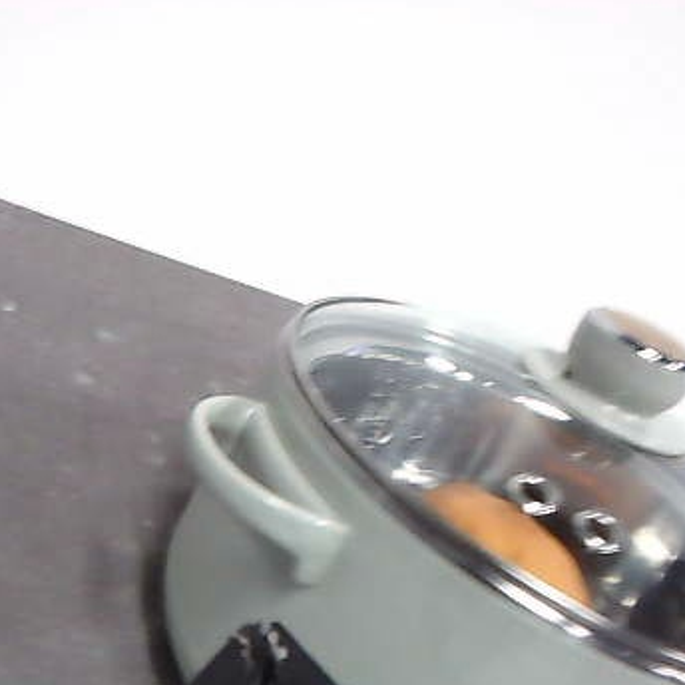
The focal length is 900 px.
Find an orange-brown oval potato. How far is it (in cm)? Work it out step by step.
Location: (492, 520)
Edge pixels: (438, 486), (586, 584)
Span in the image = √((586 − 438)² + (584 − 486)²) = 178 px
Real span ≈ 7.2 cm
Distance = focal length × real span ÷ span in the image = 900 × 7.2 ÷ 178 = 36.4 cm
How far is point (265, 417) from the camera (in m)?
0.32
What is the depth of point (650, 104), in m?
0.80
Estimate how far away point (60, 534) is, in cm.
41.5
